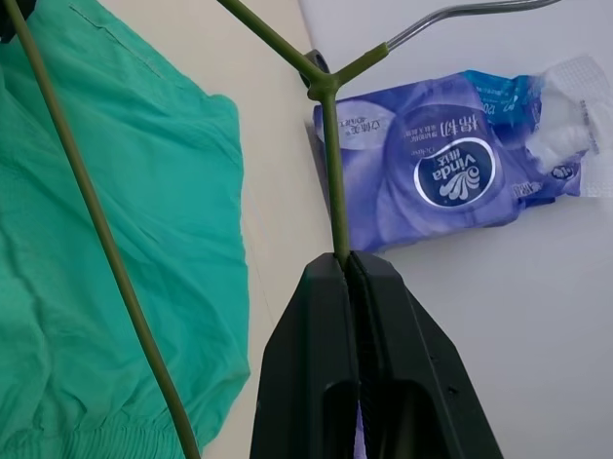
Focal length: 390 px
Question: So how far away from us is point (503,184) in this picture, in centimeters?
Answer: 56.5 centimeters.

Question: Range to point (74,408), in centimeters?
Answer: 17.8 centimeters.

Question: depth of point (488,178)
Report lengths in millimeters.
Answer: 561 millimeters.

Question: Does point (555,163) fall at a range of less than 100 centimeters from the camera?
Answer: Yes.

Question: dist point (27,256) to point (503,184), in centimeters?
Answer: 57.6 centimeters.

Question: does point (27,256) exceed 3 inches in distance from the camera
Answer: Yes.

